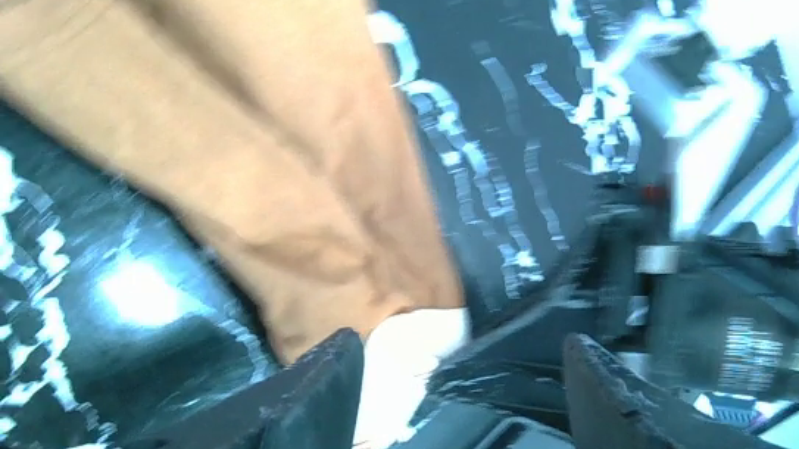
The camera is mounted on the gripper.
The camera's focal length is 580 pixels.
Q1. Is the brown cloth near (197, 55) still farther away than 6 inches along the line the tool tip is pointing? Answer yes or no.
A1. No

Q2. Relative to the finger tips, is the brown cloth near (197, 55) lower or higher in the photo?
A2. Higher

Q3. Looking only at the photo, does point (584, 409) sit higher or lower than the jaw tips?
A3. Lower

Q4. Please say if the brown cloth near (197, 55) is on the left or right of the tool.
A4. Left

